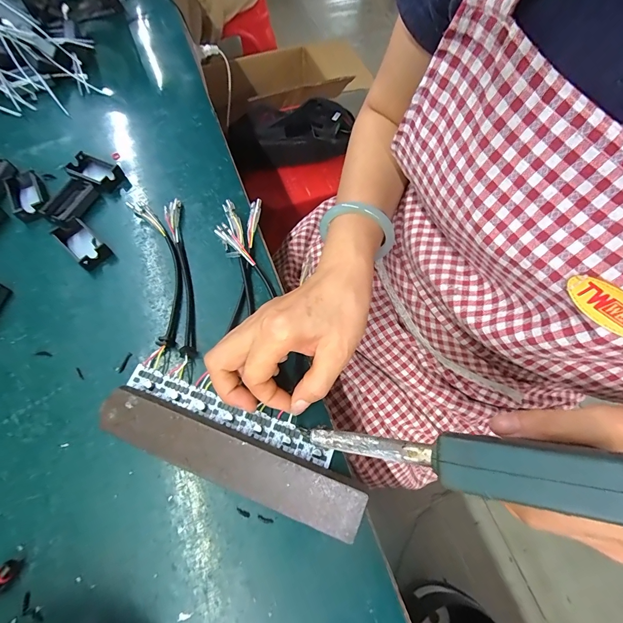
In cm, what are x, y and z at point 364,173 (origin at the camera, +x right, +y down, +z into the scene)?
(4.9, -13.0, 30.5)

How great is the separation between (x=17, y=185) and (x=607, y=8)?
490mm

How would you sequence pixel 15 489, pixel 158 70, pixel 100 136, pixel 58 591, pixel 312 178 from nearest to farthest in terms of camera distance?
1. pixel 58 591
2. pixel 15 489
3. pixel 100 136
4. pixel 158 70
5. pixel 312 178

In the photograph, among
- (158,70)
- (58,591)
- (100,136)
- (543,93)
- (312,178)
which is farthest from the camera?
(312,178)

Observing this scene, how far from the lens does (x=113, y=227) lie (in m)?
0.340

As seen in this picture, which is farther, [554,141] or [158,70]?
[158,70]

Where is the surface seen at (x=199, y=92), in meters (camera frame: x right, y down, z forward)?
(-0.144, -0.282, 0.417)

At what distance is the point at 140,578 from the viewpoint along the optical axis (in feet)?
0.711

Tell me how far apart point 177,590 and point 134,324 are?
202 millimetres

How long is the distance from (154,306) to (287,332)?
6.11 inches

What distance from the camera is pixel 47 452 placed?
0.818 ft

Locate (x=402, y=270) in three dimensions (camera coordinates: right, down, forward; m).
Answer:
(0.090, -0.041, 0.321)

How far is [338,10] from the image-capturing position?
5.891ft

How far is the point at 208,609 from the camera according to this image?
21.0cm

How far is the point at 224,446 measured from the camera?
23.1cm

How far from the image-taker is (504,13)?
15.8 cm

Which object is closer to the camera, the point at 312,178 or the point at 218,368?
the point at 218,368

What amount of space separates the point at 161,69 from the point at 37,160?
0.644 feet

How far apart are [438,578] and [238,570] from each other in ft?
2.615

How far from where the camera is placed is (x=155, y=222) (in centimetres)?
33.3

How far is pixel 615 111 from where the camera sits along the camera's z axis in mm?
145
